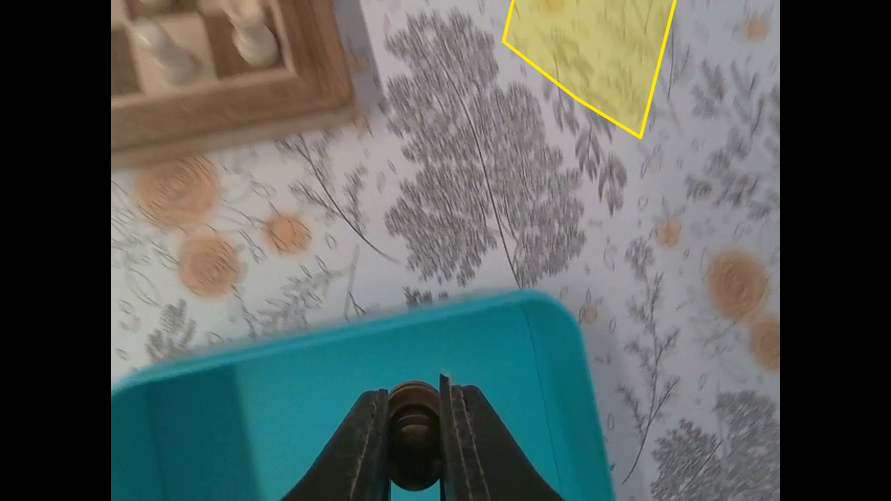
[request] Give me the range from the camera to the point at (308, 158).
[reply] 21.8 centimetres
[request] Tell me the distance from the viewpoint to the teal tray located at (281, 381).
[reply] 20.6 centimetres
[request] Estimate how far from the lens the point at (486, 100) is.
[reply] 24.2 centimetres
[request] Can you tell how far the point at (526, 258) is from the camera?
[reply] 24.0 centimetres
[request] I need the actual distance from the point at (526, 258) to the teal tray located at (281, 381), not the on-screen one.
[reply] 13.7 centimetres
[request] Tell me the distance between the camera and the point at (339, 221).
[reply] 21.9 centimetres
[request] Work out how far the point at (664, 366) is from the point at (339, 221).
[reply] 19.3 centimetres
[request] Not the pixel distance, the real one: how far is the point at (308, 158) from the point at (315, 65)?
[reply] 4.4 centimetres
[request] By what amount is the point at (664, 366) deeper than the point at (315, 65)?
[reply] 5.7 centimetres
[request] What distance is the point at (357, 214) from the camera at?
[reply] 22.2 centimetres
